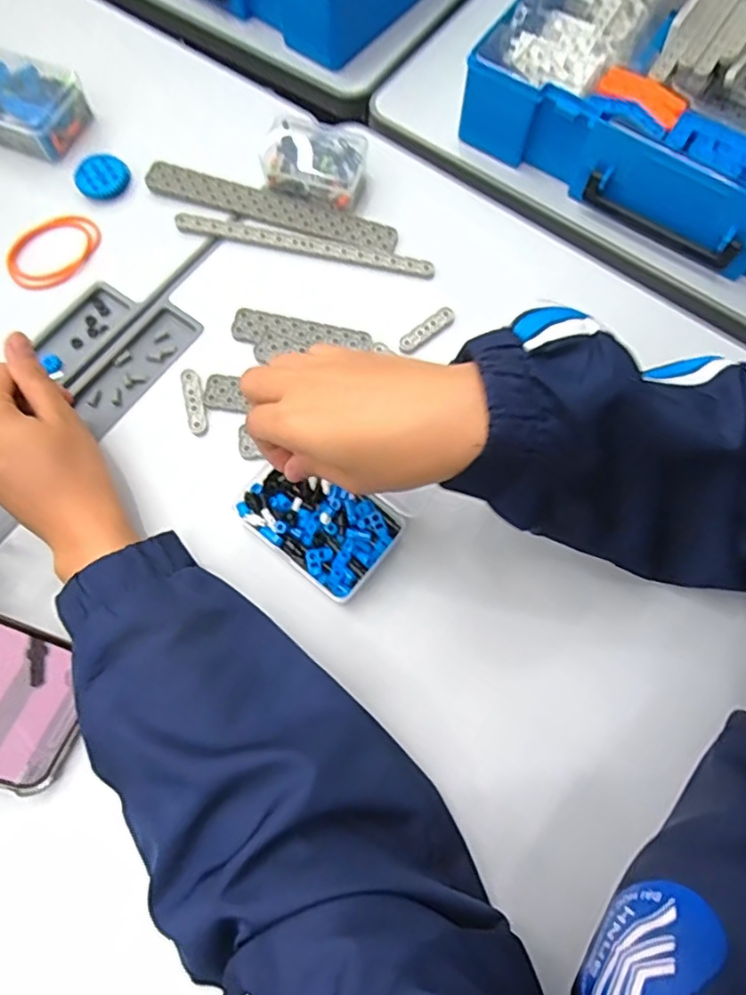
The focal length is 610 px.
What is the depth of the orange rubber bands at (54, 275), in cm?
45.9
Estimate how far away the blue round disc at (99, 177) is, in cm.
47.6
